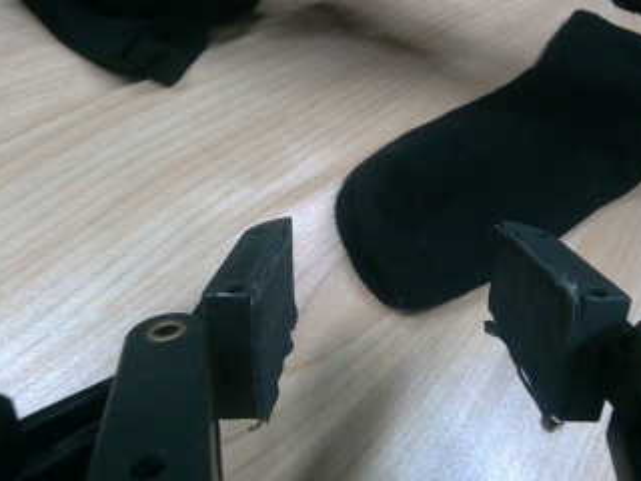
- how far apart point <103, 89> and the flat black sock at <519, 159>
Use millimeters. A rough figure will do.
- 174 mm
- Tell me the distance between the camera and point <329, 83>. Use millimeters. A rough figure will do.
- 199 mm
- Depth comparison between the flat black sock at <519, 159> and point <431, 283>: which is farther?
- The flat black sock at <519, 159>
